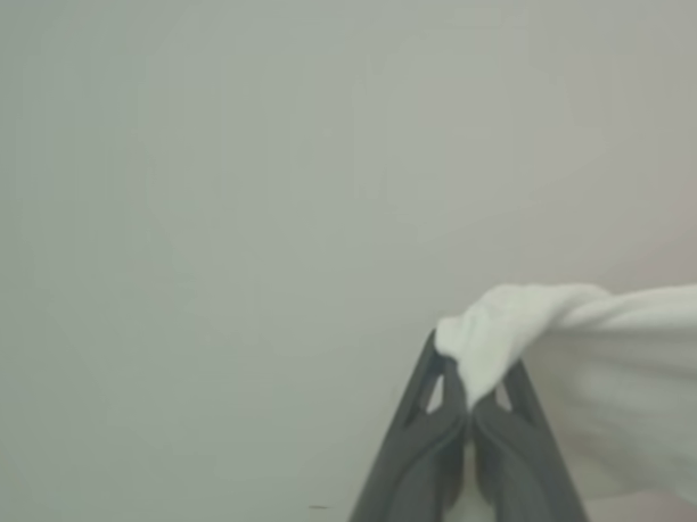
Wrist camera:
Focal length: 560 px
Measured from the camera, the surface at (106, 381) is 419 millimeters away.
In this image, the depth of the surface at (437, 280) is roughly 327 millimeters.
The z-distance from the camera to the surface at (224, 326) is 393 millimeters.
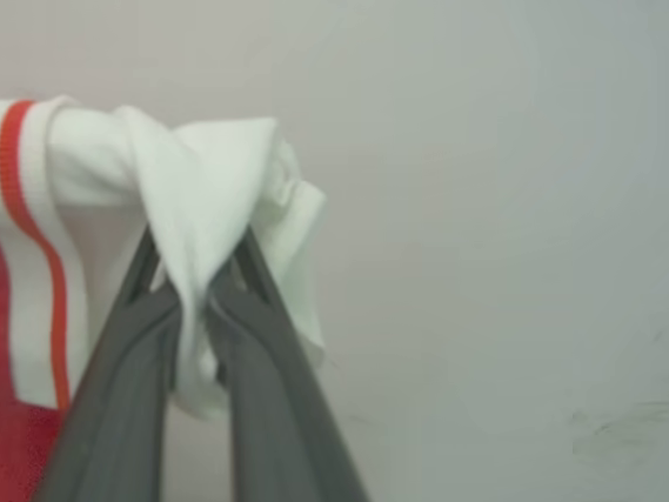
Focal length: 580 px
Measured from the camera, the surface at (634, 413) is 493 millimeters away.
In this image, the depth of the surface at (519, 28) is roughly 328 millimeters.
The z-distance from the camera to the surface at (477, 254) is 404 millimeters.
